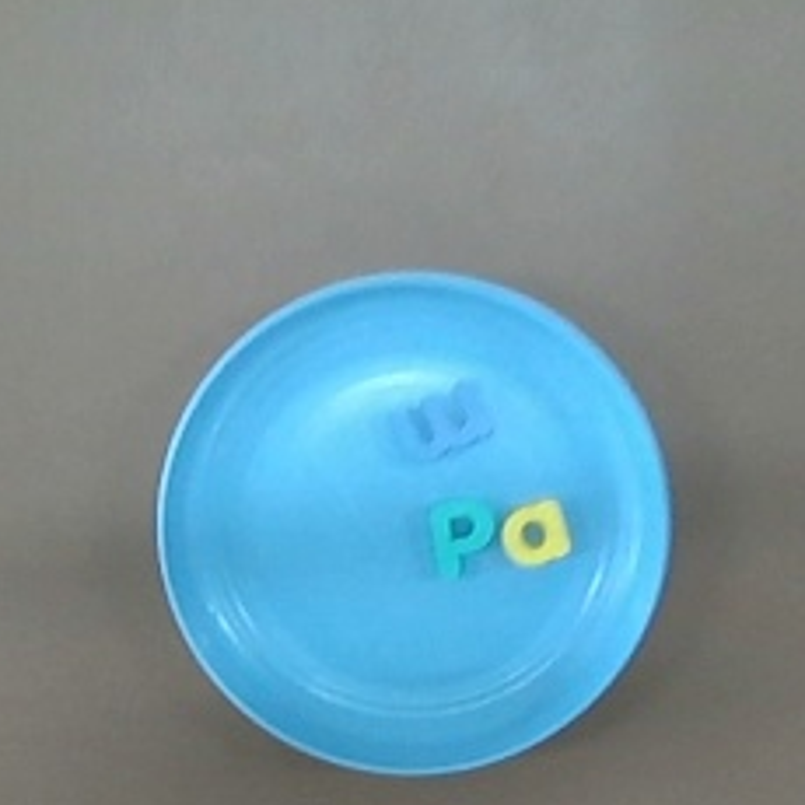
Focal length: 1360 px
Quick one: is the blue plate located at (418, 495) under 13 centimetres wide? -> no
